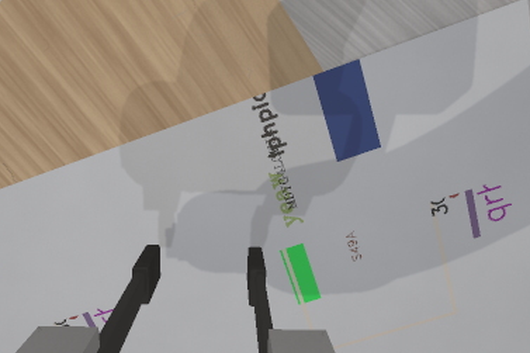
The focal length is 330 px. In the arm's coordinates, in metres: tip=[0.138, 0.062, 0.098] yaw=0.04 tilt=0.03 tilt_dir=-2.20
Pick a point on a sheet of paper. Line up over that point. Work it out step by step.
Sheet of paper: pixel (347, 229)
Going straight down, the gripper lands at: (207, 245)
Gap right in the picture: about 0.061 m
Gap up in the picture: about 0.010 m
Picture right, in the arm's axes = (cos(yaw), sin(yaw)) = (cos(0.04), sin(0.04)) = (0.999, 0.040)
Picture up, in the arm's axes = (-sin(yaw), cos(yaw)) = (-0.040, 0.999)
Move = gap right * picture right + gap up * picture up = 0.061 * (0.999, 0.040) + 0.010 * (-0.040, 0.999) = (0.061, 0.012) m
Target = tip + move = (0.138, 0.062) + (0.061, 0.012) = (0.199, 0.074) m
Length of the move = sqrt(0.061^2 + 0.012^2) = 0.062 m
Lined up before the move (within 0.02 m)? 0.062 >= 0.02, so no
